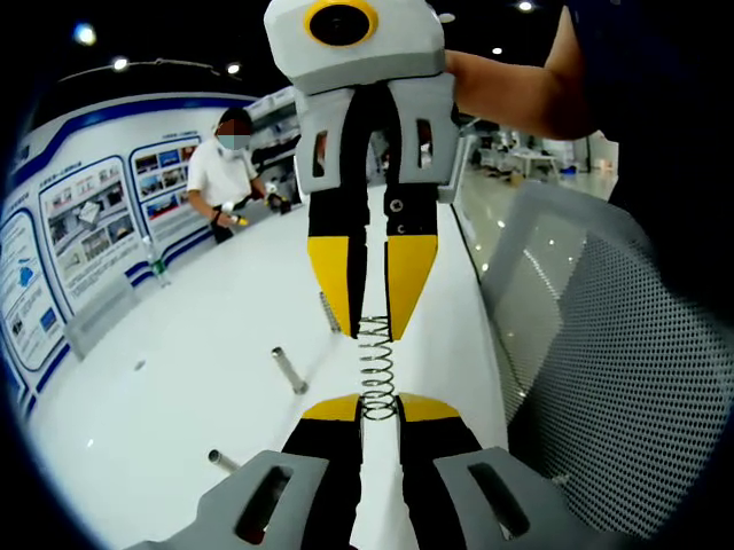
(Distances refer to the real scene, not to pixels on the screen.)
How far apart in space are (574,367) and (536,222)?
175 mm

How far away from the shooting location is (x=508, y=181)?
3876 millimetres

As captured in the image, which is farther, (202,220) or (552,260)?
(202,220)

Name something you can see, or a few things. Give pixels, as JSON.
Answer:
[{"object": "mesh chair", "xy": [618, 344]}]

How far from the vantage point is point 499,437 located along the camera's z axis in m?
0.142

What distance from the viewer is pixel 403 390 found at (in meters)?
0.208

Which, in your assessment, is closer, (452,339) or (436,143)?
(436,143)

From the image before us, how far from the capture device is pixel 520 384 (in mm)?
191

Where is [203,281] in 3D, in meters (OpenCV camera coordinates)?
(-0.531, 0.001, 0.627)

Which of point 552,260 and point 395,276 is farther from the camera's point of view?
point 552,260

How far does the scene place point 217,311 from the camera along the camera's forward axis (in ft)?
1.396

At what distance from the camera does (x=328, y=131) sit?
3.95 inches

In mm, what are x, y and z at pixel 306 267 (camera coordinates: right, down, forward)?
(-147, -30, 521)

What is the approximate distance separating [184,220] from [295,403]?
99.98 inches

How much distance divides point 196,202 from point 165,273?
647 millimetres

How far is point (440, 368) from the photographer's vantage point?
22.1cm

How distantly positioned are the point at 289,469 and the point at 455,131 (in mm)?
137

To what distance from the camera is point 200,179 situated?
1.099m
